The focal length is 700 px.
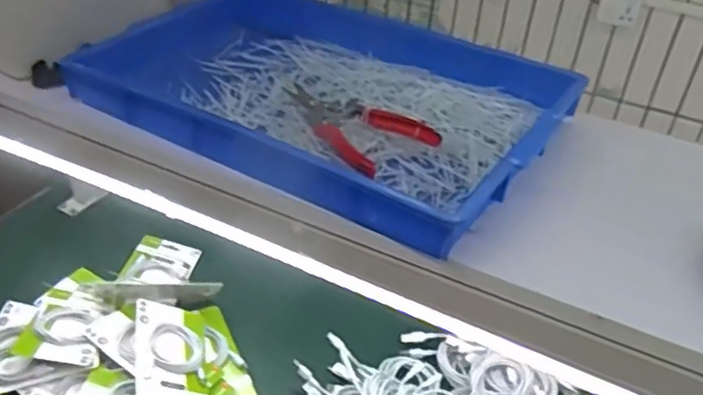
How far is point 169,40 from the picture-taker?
0.736 metres

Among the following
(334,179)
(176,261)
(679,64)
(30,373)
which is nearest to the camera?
(334,179)

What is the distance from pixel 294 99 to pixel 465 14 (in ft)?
3.879

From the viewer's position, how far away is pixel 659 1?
1.549 meters

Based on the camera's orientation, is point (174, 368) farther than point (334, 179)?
Yes

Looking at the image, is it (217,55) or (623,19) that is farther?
(623,19)

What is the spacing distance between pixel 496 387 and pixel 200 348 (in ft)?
1.300

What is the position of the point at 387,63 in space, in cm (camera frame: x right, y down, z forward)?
(3.6, -14.1, 74.9)

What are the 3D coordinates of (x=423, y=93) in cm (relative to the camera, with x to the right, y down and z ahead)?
(7.0, -10.2, 70.2)

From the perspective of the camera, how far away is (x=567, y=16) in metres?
1.652

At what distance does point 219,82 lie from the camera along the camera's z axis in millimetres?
699

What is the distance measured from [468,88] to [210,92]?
0.255m

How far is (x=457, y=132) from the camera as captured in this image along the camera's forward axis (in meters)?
0.645

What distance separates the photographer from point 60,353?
0.862 meters

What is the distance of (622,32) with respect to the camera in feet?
5.281

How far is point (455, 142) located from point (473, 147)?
1.6cm

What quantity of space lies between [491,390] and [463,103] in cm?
39.9

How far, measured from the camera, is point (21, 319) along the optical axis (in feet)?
3.167

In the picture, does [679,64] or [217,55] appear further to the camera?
[679,64]

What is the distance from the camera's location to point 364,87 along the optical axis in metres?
0.705

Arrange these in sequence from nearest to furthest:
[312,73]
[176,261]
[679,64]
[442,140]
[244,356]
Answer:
[442,140] → [312,73] → [244,356] → [176,261] → [679,64]

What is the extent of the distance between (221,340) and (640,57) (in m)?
1.165

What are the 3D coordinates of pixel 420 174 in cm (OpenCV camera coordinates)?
(5.7, -1.9, 59.1)
